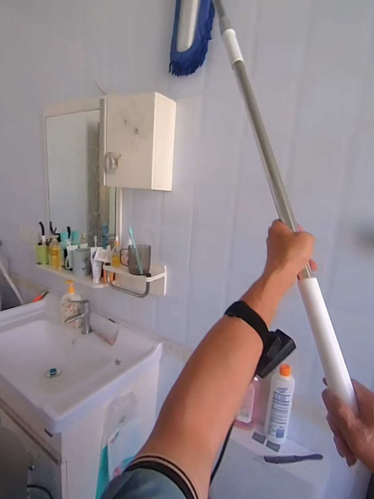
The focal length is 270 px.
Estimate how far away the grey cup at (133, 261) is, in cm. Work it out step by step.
Endpoints: (137, 244), (137, 275)
Physical size: about 11.9 cm
Size in pixels = 275 - 244 = 31 px
Distance from the camera = focal length * physical size / size in pixels = 270 * 11.9 / 31 = 103.6 cm
